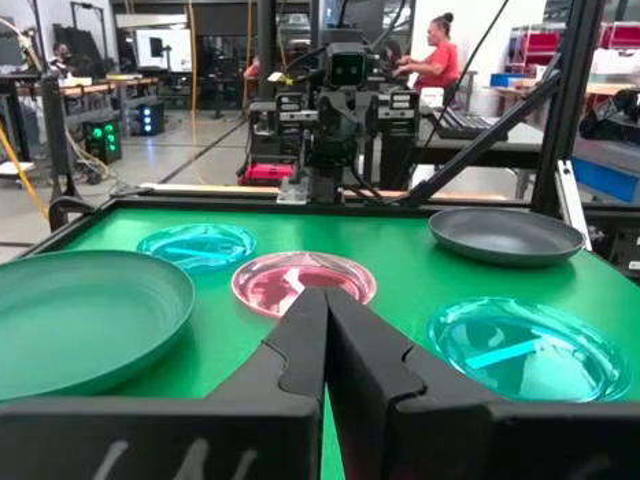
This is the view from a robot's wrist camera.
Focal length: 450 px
Prompt: Which direction of camera yaw, left or right, would take the translucent cyan plate at (518, 344) farther from the middle of the image?
Response: left

Prompt: Measuring x from the photo's centre, increasing to the left, is the dark green plate at (52, 322)'s horizontal error positive or negative?
Response: positive

